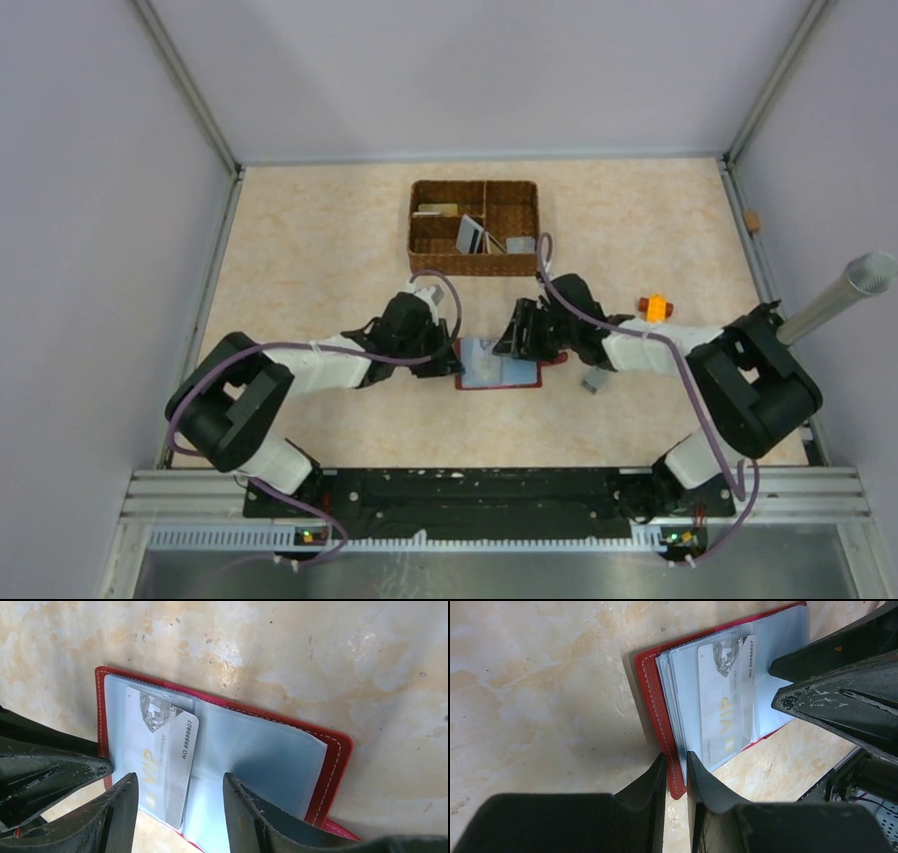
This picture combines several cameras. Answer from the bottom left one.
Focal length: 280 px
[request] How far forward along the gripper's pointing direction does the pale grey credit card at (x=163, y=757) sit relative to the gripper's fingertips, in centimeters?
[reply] 2.2 centimeters.
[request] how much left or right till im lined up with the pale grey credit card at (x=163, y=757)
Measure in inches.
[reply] Left: 0.4 inches.
